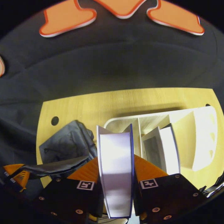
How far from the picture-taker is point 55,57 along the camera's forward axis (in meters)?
0.21

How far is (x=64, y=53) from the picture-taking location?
202 mm

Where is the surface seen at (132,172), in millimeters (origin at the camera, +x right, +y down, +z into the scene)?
(22, 73, 86)

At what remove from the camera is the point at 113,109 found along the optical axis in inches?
17.73

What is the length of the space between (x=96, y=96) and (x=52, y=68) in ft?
0.90

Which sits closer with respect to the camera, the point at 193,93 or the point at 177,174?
the point at 177,174

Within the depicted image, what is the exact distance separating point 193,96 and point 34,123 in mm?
1067

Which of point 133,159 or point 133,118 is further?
point 133,118

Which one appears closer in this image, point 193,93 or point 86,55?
point 86,55

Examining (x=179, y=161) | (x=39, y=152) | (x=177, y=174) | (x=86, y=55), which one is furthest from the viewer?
(x=39, y=152)

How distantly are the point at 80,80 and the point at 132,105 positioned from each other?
0.26 m

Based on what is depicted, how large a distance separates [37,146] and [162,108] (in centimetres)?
69.0

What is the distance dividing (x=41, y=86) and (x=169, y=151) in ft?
1.53

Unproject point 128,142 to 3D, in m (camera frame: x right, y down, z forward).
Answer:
(0.018, 0.037, 0.103)

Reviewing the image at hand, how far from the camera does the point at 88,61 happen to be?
0.25 m

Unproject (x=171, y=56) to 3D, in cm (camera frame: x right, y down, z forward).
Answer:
(17.9, -19.4, 21.4)

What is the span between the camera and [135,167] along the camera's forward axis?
9.8cm

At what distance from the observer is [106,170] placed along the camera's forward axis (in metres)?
0.09

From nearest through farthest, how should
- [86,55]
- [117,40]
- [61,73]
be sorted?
1. [117,40]
2. [86,55]
3. [61,73]

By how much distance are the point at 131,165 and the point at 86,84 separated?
0.39m

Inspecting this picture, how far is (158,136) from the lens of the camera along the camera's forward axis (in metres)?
0.17

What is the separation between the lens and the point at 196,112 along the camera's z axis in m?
0.20

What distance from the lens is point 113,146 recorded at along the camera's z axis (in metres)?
0.10
